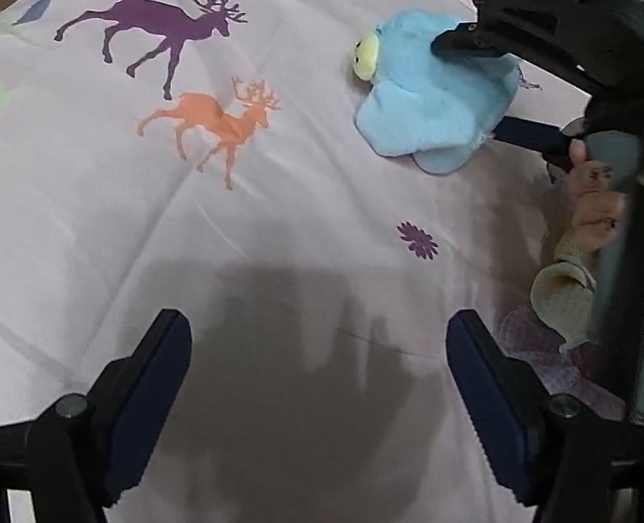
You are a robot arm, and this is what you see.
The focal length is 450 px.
**Question:** The spot at (430, 185) or the spot at (67, 331), farther from camera? Answer in a sentence.
**Answer:** Between the spot at (67, 331) and the spot at (430, 185), the one that lies farther from the camera is the spot at (430, 185).

**Question:** What's the spatial distance between the spot at (430, 185) and the spot at (6, 367)? Answer in a sentence.
**Answer:** In the real scene, the spot at (430, 185) and the spot at (6, 367) are separated by 10.1 in, point to point.

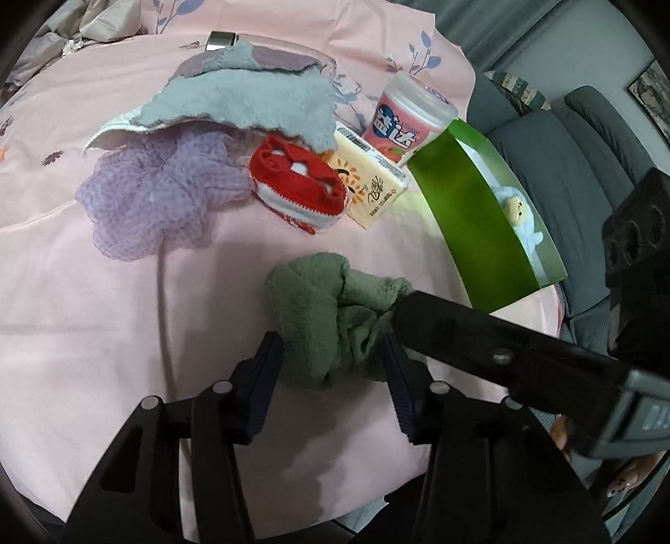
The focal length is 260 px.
**Question:** The spot at (478, 397) or the spot at (249, 376), farther from camera? Answer in a sentence.
**Answer:** Between the spot at (249, 376) and the spot at (478, 397), the one that lies farther from the camera is the spot at (478, 397).

**Question:** What's the spatial distance between the spot at (478, 397) and the spot at (179, 340)? Answer in a sentence.
**Answer:** In the real scene, the spot at (478, 397) and the spot at (179, 340) are separated by 8.7 in, point to point.

